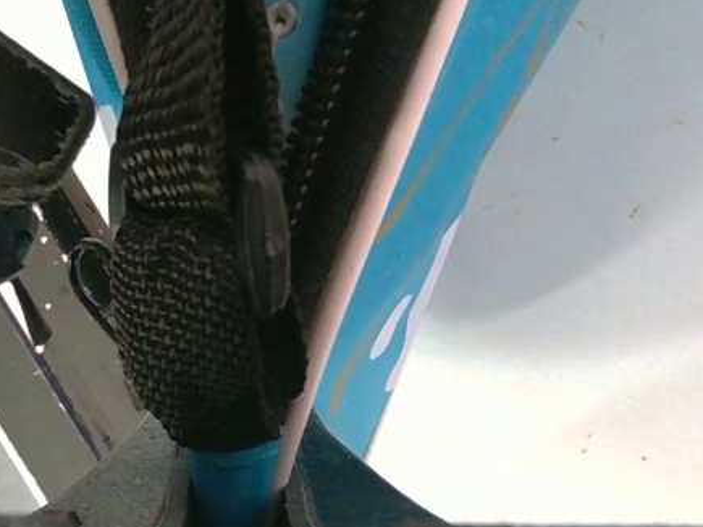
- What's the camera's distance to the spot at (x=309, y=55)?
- 2.9 inches
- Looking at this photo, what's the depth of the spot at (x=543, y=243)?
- 11.4 inches
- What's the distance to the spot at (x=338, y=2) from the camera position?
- 2.7 inches
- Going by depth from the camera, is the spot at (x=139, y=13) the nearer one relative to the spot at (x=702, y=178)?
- yes
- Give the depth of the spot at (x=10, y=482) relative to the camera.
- 16.4 inches
